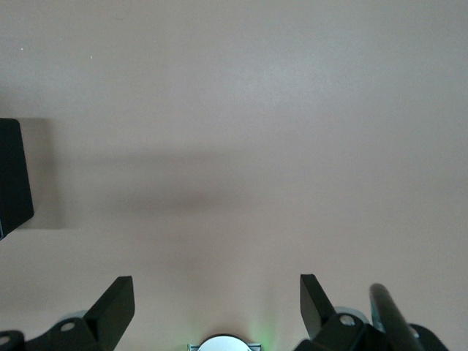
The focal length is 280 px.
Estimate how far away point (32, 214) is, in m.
0.635
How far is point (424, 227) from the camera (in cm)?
64.0
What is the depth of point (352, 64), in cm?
56.3
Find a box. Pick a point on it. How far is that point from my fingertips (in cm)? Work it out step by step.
Where the fingertips would meet: at (217, 279), depth ≈ 16.4 cm
Box: at (13, 176), depth ≈ 56.7 cm
Ahead = object depth - fingertip depth = 56.7 - 16.4 = 40.3 cm
Right of the fingertips ≈ -43.9 cm
Down from the fingertips ≈ -6.0 cm
Total distance = √(ahead² + right² + down²) = √(40.3² + (-43.9)² + (-6.0)²) = 59.9 cm
